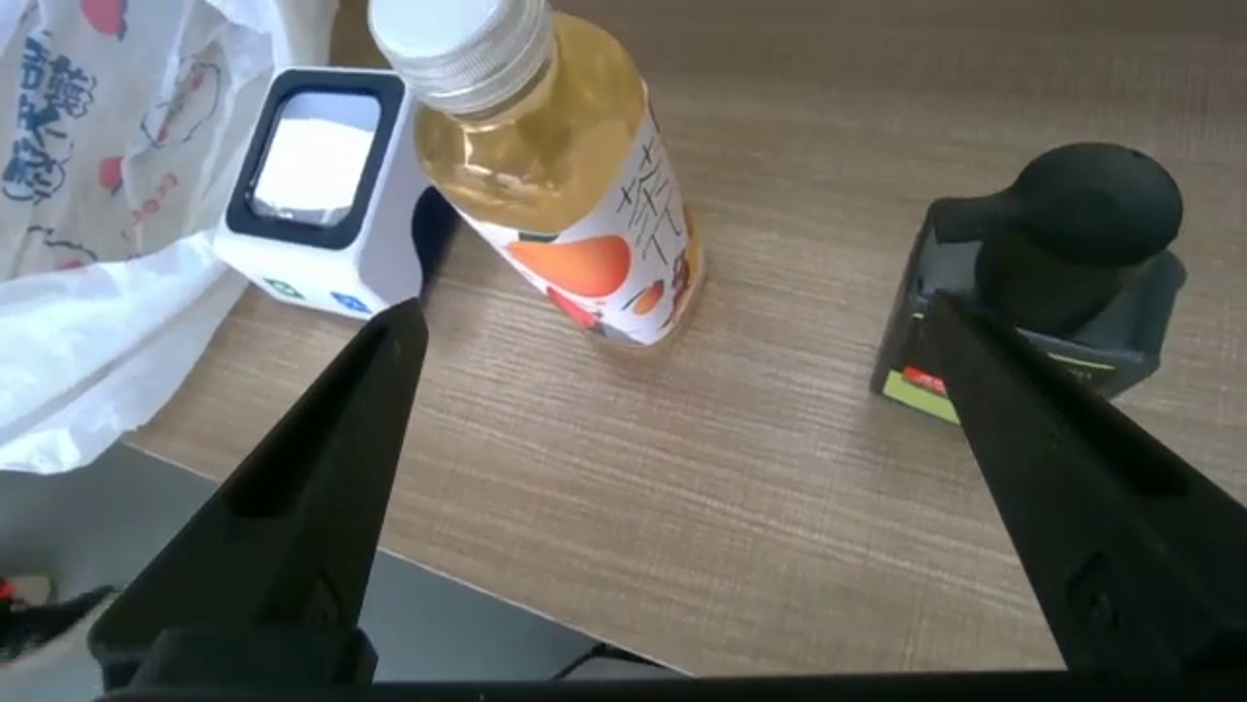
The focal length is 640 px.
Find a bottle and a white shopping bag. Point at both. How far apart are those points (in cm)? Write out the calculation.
Bottle: at (538, 139), depth ~ 16.4 cm
White shopping bag: at (137, 77), depth ~ 43.8 cm
Difference across the image ~ 34.5 cm
Depth difference = 43.8 - 16.4 = 27.4 cm
Total distance = sqrt(difference across the image**2 + depth difference**2) = sqrt(34.5**2 + 27.4**2) = 44.1 cm
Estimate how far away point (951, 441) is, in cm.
25.0
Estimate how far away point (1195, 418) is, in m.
0.232
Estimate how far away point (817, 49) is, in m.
0.333
